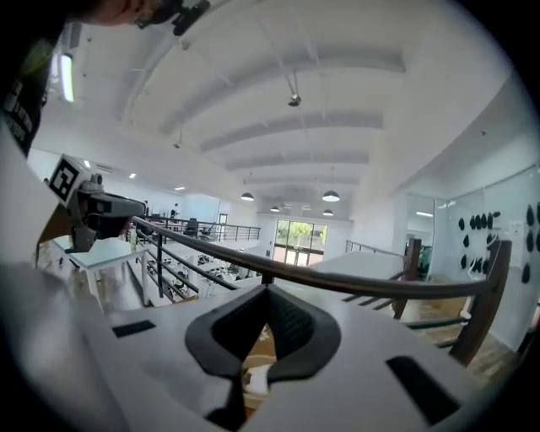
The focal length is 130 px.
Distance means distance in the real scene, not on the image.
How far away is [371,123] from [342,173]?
96.97 inches

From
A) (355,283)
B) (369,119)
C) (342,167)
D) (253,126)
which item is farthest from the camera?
(342,167)

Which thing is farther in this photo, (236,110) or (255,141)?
(255,141)

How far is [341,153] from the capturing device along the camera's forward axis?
336.9 cm

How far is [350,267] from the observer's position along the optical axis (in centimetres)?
152.6

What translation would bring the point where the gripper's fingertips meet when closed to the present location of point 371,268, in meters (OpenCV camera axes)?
(1.412, 0.656, 1.316)

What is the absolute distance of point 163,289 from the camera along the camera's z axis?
3.681 ft

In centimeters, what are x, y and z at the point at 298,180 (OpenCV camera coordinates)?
(119.0, -156.1, 523.5)

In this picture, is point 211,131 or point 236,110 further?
point 211,131

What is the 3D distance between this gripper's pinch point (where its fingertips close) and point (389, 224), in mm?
3421

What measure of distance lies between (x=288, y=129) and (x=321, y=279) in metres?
3.27

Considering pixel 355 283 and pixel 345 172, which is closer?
pixel 355 283

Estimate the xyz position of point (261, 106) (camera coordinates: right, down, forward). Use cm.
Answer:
(-17.8, -238.4, 222.5)

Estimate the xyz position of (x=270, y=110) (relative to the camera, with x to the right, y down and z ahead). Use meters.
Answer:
(0.003, -2.365, 2.337)

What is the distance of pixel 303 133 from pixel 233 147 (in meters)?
2.30

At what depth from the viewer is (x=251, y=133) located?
307.6 centimetres

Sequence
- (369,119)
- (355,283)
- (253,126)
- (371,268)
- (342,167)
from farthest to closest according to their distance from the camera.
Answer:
1. (342,167)
2. (253,126)
3. (369,119)
4. (371,268)
5. (355,283)

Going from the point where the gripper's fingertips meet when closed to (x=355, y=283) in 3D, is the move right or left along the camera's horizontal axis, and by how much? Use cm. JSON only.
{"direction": "right", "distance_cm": 39.0}

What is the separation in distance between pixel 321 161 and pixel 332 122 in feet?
5.04

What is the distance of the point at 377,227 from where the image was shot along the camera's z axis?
2.83 m

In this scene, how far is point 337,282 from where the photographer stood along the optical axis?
0.50 metres

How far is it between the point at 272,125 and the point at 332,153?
6.637 feet

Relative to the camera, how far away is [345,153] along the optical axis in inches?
130.90

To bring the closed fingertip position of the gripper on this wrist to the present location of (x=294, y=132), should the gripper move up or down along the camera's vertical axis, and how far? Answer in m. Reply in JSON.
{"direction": "up", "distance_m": 2.264}

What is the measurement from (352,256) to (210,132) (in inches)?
175.58

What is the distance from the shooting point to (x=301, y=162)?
4038 millimetres

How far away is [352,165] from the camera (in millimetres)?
3684
